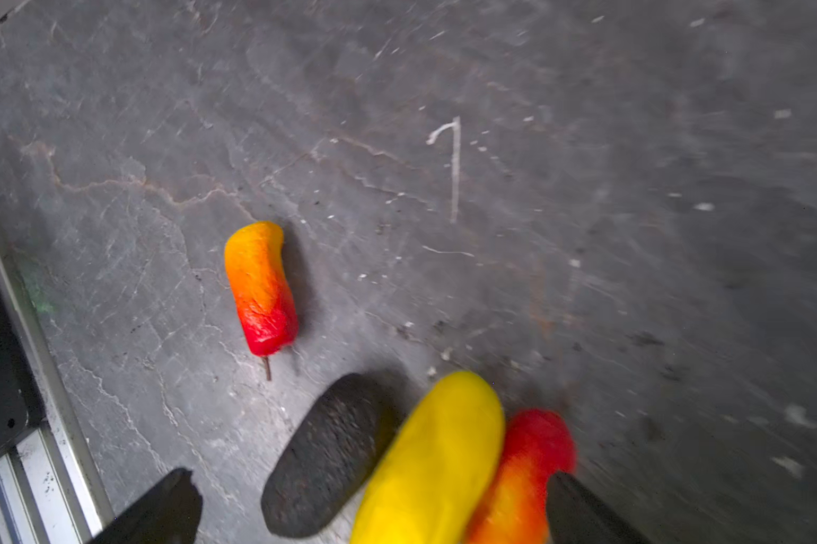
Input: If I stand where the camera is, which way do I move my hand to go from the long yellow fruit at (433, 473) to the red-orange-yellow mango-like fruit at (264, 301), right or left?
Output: left
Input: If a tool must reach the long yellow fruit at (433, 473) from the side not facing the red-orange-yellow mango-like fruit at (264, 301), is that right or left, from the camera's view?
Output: right
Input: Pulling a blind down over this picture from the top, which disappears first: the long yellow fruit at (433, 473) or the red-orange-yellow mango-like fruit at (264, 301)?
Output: the red-orange-yellow mango-like fruit
